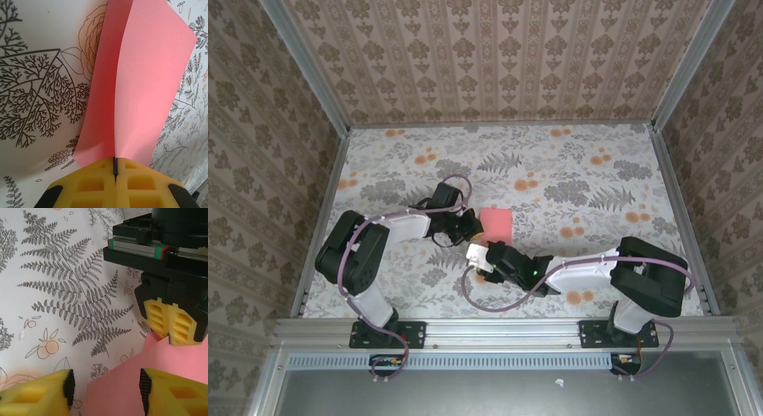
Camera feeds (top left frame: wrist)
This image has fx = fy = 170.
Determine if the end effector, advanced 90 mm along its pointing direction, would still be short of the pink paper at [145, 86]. No
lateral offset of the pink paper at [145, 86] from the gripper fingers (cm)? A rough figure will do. right 2
